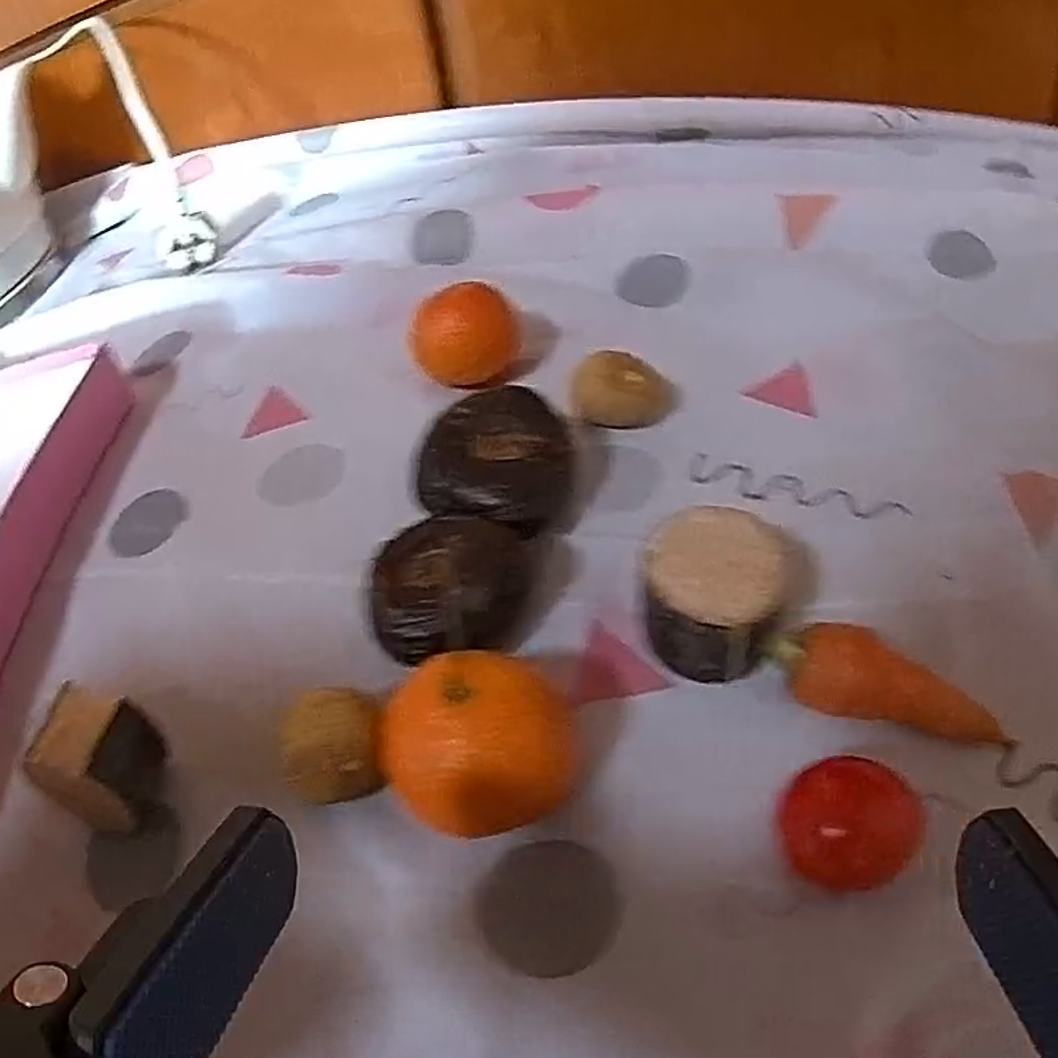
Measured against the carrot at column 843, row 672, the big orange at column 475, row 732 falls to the left in the image.
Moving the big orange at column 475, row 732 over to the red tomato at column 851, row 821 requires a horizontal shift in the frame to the right.
